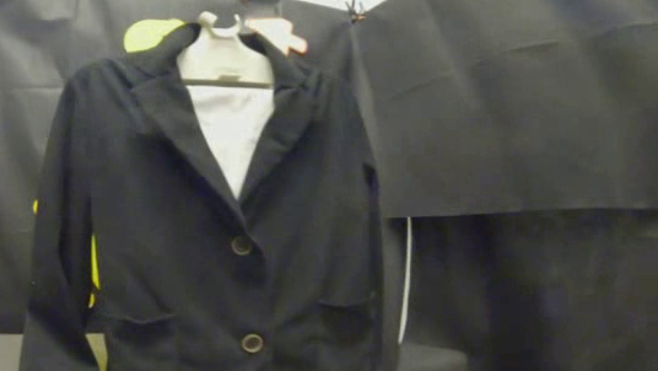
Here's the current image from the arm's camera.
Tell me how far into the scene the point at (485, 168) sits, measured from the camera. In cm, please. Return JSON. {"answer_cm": 85.9}
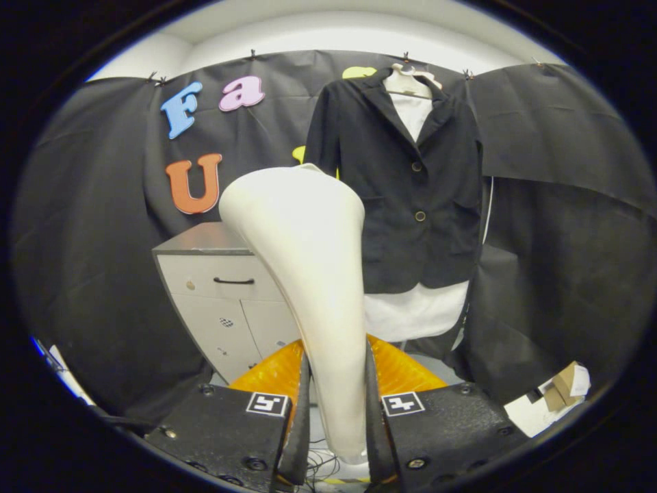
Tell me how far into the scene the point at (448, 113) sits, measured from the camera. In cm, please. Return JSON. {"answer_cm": 39.5}
